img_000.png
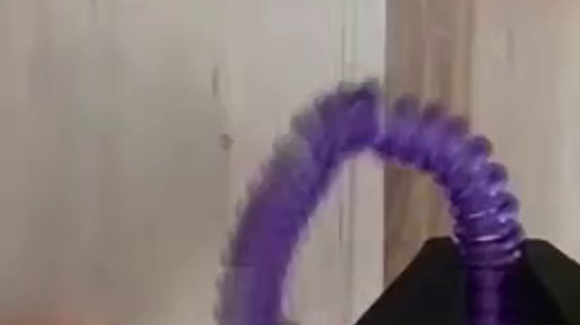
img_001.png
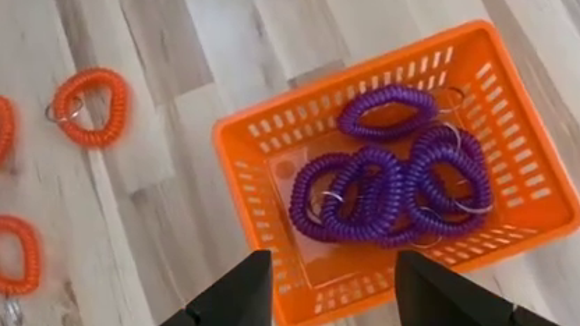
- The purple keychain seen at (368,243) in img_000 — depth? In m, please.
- Around 0.141 metres
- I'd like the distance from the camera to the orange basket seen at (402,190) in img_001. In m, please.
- Around 0.238 metres
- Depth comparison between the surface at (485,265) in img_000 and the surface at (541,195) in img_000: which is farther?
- The surface at (541,195) in img_000
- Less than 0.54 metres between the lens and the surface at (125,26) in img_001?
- Yep
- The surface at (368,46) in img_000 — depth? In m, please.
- Around 0.140 metres
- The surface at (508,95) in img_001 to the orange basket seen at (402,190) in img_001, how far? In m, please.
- Around 0.071 metres
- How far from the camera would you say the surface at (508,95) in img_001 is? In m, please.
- Around 0.228 metres
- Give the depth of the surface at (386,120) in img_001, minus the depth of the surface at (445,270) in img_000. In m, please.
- 0.182 metres
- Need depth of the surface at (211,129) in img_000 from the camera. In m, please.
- Around 0.143 metres
